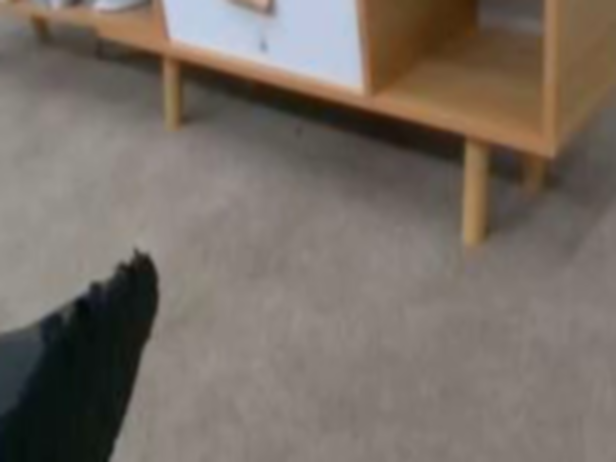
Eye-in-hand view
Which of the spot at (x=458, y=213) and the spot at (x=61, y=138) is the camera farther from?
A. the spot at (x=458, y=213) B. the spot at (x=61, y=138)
B
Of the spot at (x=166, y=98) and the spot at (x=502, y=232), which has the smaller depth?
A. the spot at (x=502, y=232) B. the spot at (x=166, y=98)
A
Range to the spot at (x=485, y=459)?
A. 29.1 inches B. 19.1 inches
A
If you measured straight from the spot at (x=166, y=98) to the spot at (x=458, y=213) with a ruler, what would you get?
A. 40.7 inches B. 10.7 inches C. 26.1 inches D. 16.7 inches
C
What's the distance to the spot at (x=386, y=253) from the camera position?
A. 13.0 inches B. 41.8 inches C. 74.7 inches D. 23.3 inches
B
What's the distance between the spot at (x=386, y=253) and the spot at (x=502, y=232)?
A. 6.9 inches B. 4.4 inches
A
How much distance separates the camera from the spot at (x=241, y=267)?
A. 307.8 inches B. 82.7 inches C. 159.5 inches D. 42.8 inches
D
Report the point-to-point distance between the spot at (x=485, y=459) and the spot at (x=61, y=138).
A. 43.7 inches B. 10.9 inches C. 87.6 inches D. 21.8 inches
A
